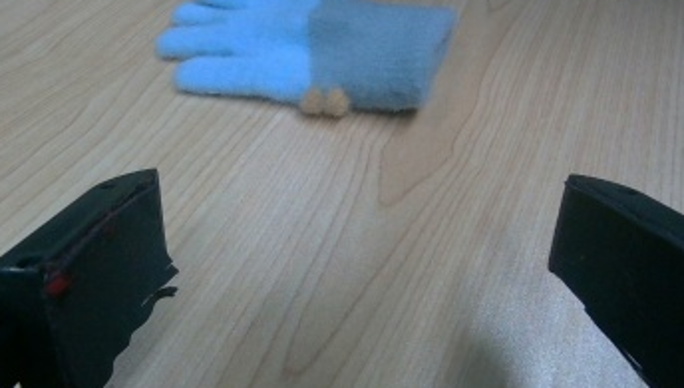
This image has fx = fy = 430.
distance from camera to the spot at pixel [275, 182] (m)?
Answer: It's roughly 0.148 metres from the lens.
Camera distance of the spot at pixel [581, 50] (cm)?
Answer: About 18.9 centimetres from the camera.
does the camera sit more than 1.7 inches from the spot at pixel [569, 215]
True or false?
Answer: true
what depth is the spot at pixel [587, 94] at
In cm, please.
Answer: I'd say 17.2 centimetres.
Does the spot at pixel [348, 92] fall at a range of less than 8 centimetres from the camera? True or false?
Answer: false
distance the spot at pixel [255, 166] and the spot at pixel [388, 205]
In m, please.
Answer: Straight line: 0.049 metres.
